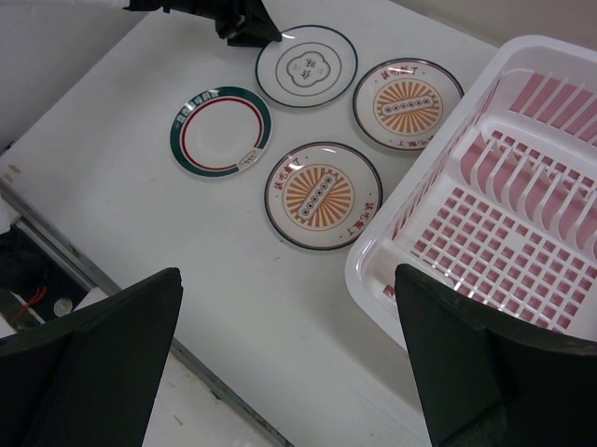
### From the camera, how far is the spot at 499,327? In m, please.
0.080 m

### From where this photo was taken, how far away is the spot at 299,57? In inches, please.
26.1 in

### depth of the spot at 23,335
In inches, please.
3.3 in

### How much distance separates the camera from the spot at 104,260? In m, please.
0.586 m

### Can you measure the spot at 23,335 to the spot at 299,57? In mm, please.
672 mm

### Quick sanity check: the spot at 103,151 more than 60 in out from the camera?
No

